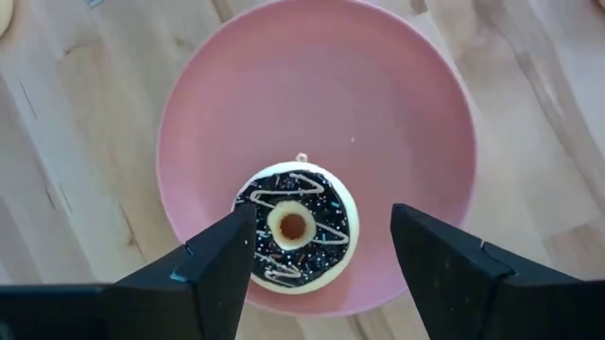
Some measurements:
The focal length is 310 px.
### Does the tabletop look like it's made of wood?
yes, it does

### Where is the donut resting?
The donut is on the pink plate.

### Where along the depth axis is the chocolate donut at (295, 227), counting from the camera (mm)?
About 195 mm.

### From this vantage point, how far off is the point at (305, 211) (mm)?
About 191 mm.

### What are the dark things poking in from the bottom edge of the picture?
gripper fingers

